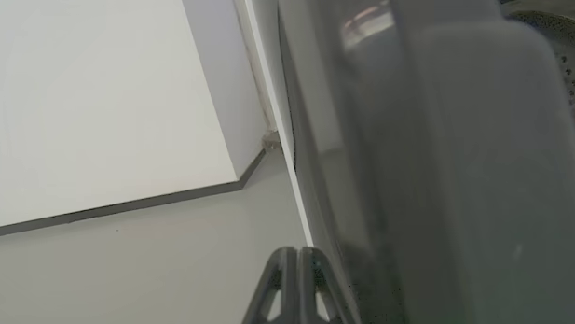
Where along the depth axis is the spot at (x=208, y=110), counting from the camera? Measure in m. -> 1.836 metres
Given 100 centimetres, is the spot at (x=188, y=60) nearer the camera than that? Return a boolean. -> False
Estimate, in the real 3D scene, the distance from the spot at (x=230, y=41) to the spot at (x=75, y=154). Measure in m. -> 0.820 metres
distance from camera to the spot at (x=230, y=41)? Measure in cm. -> 197.8 centimetres
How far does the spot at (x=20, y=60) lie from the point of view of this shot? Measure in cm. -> 188.8 centimetres
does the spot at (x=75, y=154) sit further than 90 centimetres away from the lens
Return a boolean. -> True
